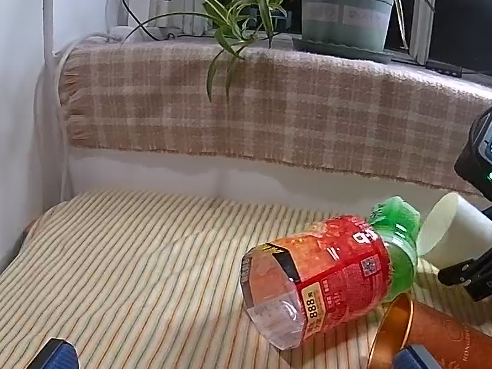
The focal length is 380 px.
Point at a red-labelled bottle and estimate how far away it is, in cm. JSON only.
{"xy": [311, 279], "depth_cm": 24.5}
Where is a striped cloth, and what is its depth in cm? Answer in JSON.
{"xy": [139, 341], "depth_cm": 27.8}
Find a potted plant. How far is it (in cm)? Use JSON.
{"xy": [345, 8], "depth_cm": 42.7}
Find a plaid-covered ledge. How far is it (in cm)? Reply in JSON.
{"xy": [293, 107], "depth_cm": 41.4}
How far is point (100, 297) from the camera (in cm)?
32.0
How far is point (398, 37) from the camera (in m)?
1.00
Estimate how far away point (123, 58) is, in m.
0.41
